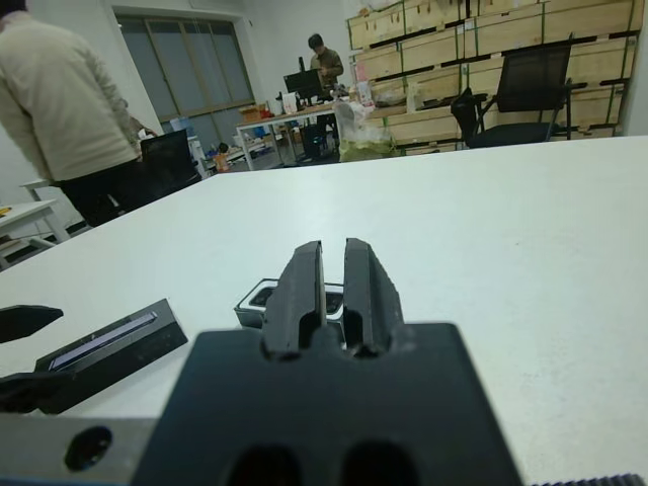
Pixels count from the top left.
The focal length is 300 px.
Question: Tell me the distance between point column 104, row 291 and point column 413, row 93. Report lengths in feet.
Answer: 8.9 ft.

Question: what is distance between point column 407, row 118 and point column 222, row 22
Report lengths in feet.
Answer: 12.6 ft.

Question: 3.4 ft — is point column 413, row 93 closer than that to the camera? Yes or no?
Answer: No.

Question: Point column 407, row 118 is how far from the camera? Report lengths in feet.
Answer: 7.9 ft.

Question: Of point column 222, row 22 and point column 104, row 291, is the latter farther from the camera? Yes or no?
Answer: No.

